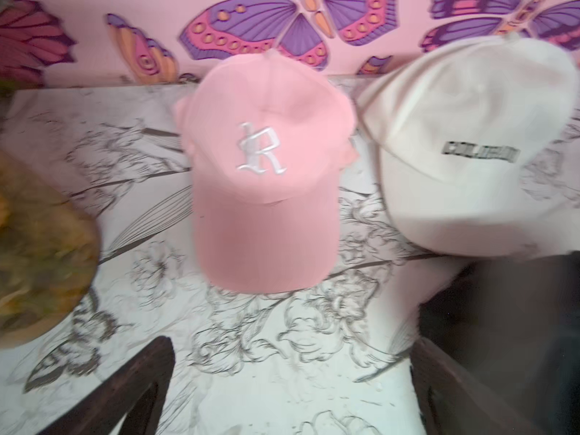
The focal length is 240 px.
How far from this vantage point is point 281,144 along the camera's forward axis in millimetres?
204

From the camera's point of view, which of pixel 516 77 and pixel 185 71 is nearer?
pixel 516 77

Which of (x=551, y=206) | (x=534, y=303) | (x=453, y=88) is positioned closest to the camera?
(x=534, y=303)

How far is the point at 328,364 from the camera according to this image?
0.779ft

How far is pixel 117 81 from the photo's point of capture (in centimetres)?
36.6

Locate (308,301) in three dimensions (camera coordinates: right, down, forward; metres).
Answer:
(0.019, 0.082, 0.257)

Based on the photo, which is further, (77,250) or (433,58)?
(433,58)

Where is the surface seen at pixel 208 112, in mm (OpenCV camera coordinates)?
(-72, -87, 217)

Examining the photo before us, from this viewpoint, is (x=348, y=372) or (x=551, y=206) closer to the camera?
(x=348, y=372)

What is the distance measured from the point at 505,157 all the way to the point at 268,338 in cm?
30.8

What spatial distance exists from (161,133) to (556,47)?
0.455 m

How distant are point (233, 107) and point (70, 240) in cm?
19.3

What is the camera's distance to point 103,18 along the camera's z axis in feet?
0.973

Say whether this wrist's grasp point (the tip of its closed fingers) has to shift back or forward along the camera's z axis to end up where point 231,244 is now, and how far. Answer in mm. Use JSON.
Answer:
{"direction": "forward", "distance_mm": 134}

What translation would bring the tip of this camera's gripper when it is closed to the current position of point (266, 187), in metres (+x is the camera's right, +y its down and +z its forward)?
(-0.023, -0.074, 0.124)

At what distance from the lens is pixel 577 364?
163 millimetres

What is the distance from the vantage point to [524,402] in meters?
0.170

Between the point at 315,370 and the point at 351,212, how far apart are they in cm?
16.4

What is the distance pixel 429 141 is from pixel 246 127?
8.16 inches

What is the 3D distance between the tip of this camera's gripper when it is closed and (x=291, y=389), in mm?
166

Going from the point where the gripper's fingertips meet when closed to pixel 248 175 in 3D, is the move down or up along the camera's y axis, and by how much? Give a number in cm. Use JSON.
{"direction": "up", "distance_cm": 8.3}

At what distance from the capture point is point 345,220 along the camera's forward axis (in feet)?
0.966

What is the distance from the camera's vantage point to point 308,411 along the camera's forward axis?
223mm

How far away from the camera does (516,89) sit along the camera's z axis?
223 mm

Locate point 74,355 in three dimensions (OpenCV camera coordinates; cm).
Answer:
(-19.7, 11.9, 22.8)

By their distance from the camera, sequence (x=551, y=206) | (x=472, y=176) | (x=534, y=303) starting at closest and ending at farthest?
1. (x=534, y=303)
2. (x=472, y=176)
3. (x=551, y=206)

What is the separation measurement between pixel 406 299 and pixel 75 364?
325 millimetres
